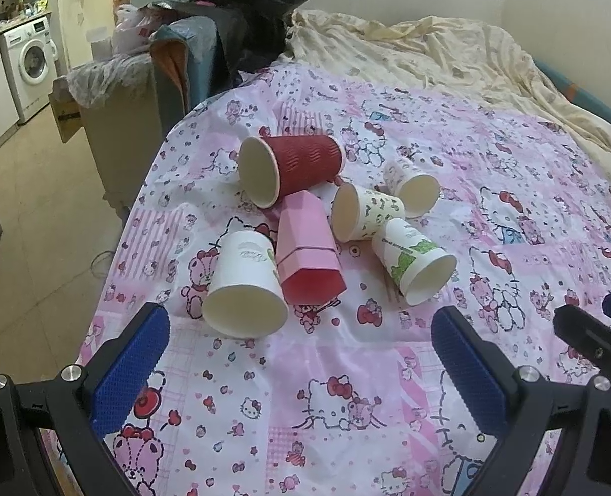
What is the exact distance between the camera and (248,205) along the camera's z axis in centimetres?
37.9

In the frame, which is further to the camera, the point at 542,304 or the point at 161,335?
the point at 542,304

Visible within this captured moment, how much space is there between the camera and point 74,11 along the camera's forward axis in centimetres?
156.3

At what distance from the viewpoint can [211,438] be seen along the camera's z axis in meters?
0.200

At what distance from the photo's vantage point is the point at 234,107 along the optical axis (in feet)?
1.531

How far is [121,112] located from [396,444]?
2.736 feet

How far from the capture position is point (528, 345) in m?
0.294

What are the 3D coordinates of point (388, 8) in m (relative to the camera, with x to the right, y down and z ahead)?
(0.446, -1.237, 1.215)

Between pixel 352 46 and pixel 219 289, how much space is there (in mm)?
1234

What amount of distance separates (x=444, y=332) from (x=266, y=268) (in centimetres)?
17.3

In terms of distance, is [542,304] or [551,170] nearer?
[542,304]

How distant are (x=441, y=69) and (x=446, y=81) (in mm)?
147

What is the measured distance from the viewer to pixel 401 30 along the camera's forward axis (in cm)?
115.9

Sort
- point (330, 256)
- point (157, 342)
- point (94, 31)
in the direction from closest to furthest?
1. point (157, 342)
2. point (330, 256)
3. point (94, 31)

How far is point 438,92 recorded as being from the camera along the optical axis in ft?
2.773

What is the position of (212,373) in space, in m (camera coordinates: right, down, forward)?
(-0.078, 0.109, 0.241)

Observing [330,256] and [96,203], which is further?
[96,203]

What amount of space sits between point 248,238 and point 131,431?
7.93 inches

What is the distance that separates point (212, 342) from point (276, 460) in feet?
0.389

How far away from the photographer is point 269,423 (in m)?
0.221

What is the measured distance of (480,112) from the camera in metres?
0.763

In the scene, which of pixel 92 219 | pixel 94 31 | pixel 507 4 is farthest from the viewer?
pixel 507 4

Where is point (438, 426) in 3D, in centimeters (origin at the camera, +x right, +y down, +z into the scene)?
(12.0, 16.4, 22.8)
